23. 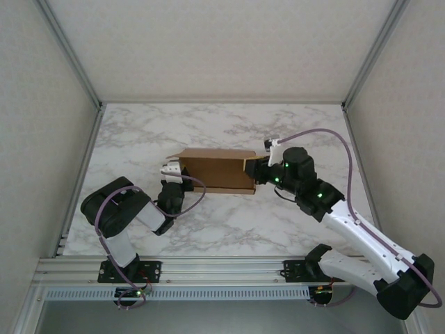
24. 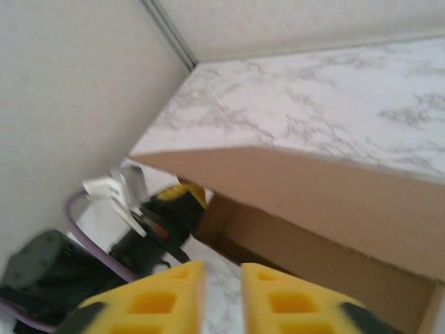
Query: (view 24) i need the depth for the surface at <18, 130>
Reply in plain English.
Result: The z-distance from the camera to the surface at <18, 130> is 58.9 centimeters.
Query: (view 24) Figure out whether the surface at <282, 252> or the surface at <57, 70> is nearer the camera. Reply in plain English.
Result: Between the surface at <57, 70> and the surface at <282, 252>, the one more in the foreground is the surface at <282, 252>.
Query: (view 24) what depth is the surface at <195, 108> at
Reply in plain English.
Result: The surface at <195, 108> appears at a camera distance of 69.2 centimeters.
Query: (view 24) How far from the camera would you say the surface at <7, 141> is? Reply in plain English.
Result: In camera coordinates, the surface at <7, 141> has a depth of 57.8 centimeters.
